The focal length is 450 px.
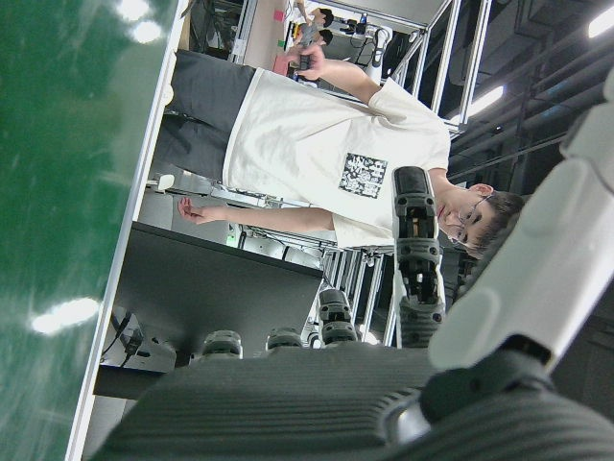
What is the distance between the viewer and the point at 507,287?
78 millimetres

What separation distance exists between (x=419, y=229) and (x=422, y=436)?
0.123 metres

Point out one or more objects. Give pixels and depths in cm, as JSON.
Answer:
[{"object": "person", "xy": [317, 134], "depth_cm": 135.0}]

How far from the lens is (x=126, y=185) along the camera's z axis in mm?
211

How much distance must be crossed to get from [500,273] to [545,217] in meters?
0.012

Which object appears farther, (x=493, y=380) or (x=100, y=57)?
(x=100, y=57)

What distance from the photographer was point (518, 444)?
6.6cm

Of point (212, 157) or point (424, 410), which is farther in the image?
point (212, 157)

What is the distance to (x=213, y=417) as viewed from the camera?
0.266 ft

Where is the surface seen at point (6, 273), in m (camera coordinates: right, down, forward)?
(-0.086, 0.011, 0.126)

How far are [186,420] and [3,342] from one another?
87mm

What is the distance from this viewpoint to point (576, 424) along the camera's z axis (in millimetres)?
66

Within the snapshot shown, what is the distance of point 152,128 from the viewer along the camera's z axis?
230mm

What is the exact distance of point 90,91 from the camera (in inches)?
6.09

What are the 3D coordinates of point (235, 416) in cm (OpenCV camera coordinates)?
(-1.3, 3.3, 8.1)

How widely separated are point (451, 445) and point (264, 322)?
49.8 centimetres

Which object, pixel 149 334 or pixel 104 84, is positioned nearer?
pixel 104 84

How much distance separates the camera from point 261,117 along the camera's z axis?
1.366 m
